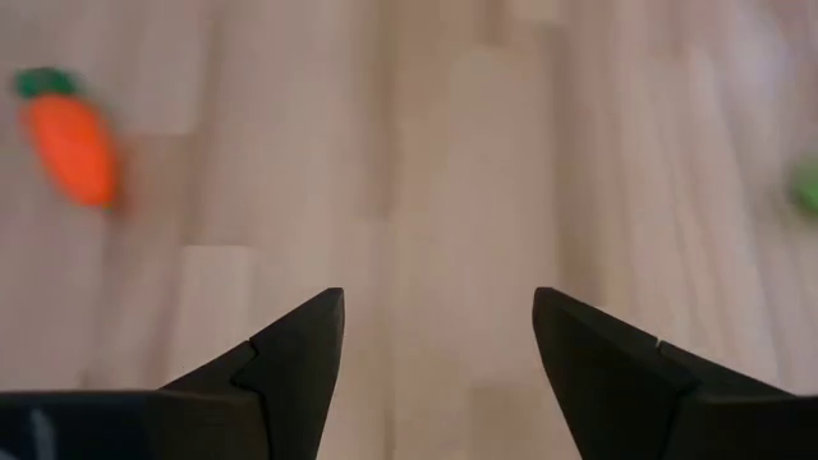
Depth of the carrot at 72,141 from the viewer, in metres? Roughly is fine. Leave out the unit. 0.24
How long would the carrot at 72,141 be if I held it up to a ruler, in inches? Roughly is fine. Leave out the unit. 3
